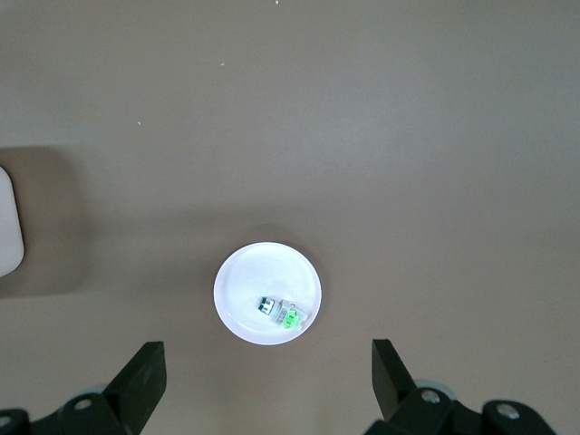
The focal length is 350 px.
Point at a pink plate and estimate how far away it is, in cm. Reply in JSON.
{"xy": [245, 314], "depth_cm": 61.4}
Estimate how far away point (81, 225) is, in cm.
60.3
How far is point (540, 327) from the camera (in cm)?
62.8
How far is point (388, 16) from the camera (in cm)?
55.3
